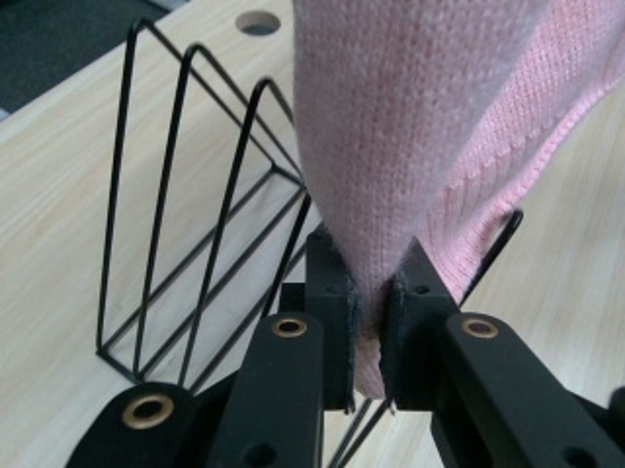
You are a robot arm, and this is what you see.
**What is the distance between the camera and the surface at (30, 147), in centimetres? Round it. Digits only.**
36

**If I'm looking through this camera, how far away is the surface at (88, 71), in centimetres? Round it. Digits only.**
41

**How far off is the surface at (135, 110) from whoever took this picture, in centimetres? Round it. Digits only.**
39

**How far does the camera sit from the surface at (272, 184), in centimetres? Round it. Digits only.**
35

